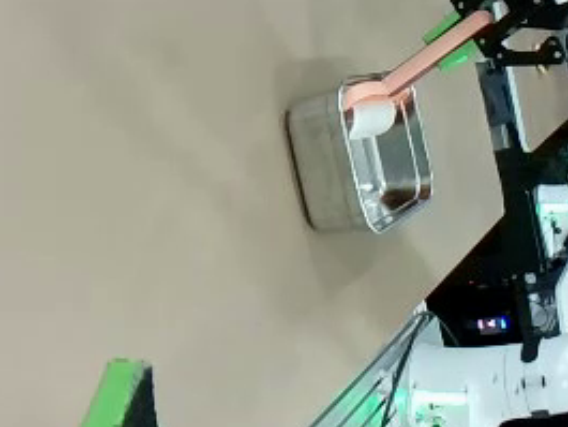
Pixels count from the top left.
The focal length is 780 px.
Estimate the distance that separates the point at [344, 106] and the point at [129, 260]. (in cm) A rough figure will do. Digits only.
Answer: 24
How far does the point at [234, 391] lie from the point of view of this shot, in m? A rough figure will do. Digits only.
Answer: 0.50
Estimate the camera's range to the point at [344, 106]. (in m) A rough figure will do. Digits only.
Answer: 0.61
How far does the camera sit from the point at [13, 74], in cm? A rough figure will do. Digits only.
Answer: 38
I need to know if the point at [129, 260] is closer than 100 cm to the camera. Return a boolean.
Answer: true
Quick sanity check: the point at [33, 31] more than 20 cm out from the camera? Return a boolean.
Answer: true
